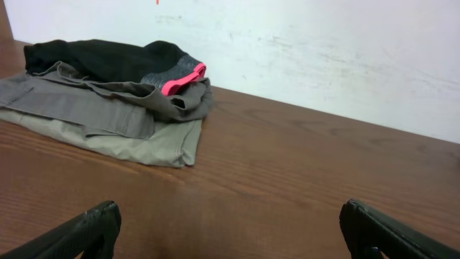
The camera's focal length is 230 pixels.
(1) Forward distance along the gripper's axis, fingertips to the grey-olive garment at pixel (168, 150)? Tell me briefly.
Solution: 20.0 centimeters from the fingertips.
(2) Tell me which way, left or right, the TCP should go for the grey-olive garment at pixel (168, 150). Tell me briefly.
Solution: Left.
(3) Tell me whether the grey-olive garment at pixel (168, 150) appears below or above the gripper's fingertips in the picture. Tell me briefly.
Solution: The grey-olive garment at pixel (168, 150) appears above the gripper's fingertips in the picture.
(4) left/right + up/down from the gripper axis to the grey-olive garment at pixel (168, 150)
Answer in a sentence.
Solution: The gripper should go 8.5 centimeters left and 9.1 centimeters down.
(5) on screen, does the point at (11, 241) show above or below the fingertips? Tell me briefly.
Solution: The point at (11, 241) appears below the fingertips in the camera image.
